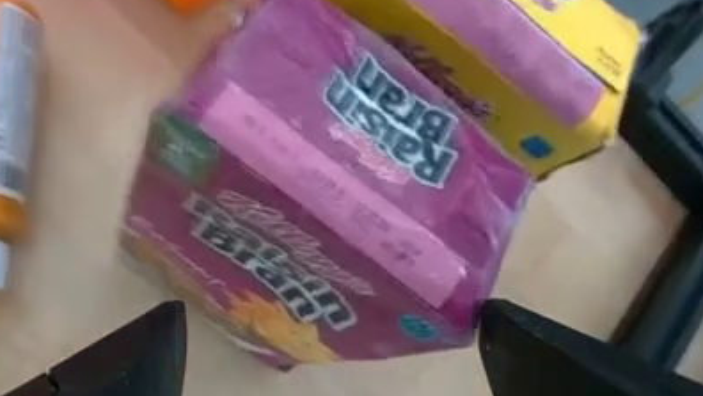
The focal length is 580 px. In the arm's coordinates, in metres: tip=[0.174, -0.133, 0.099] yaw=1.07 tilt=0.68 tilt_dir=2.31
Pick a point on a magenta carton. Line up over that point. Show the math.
Magenta carton: at (327, 196)
Where the gripper would land: (232, 352)
Error right in the picture ≈ -0.006 m (measured in the arm's xy plane; from this camera angle, the point appears right of the landing spot)
Error up in the picture ≈ 0.021 m
Picture right, in the arm's axes = (cos(yaw), sin(yaw)) = (cos(1.07), sin(1.07)) = (0.480, 0.877)
Picture up, in the arm's axes = (-sin(yaw), cos(yaw)) = (-0.877, 0.480)
Move = error right * picture right + error up * picture up = -0.006 * (0.480, 0.877) + 0.021 * (-0.877, 0.480) = (-0.021, 0.005) m
Target = tip + move = (0.174, -0.133) + (-0.021, 0.005) = (0.153, -0.128) m
Length of the move = sqrt((-0.021)^2 + 0.005^2) = 0.022 m
Lined up before the move (within 0.02 m)? 0.022 >= 0.02, so no
